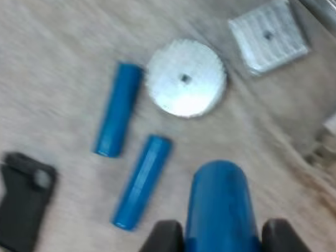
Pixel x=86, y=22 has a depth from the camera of 35 cm.
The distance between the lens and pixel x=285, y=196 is 33 cm.
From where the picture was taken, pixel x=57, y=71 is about 36 cm away.
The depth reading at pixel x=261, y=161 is 33 cm.
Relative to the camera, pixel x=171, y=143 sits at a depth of 34 cm.
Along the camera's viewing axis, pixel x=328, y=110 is 32 cm out.
